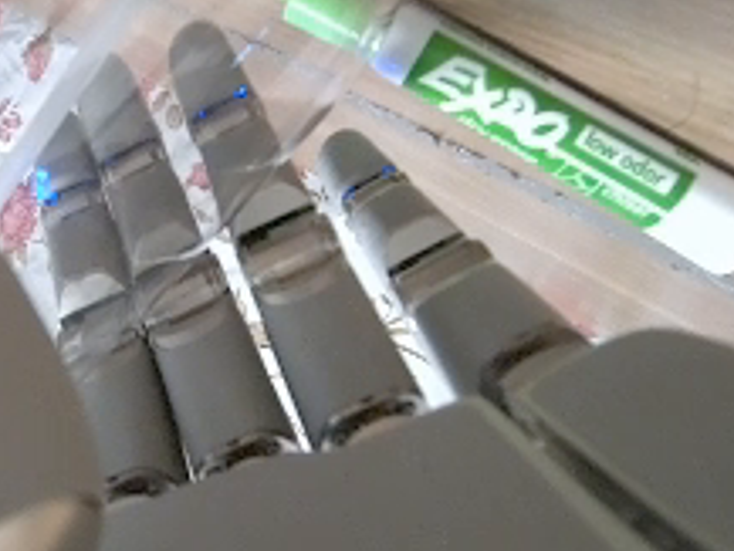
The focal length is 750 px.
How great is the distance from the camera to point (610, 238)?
30.8cm

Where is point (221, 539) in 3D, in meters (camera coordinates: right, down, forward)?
(-0.012, 0.020, 0.060)

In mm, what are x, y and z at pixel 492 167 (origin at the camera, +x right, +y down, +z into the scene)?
(40, -36, 303)

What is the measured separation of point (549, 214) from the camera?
0.321m

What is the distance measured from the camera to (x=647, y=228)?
20.8 centimetres

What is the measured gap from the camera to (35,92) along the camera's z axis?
0.102 metres

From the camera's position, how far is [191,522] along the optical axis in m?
0.060

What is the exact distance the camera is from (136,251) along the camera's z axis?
0.365ft

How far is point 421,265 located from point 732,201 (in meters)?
0.101

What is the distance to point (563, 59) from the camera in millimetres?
191

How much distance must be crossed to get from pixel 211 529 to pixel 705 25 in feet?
0.415

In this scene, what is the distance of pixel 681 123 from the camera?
192 mm

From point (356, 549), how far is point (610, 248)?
275 mm

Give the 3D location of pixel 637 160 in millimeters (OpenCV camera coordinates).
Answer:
(55, -23, 196)

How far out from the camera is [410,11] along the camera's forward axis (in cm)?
19.3
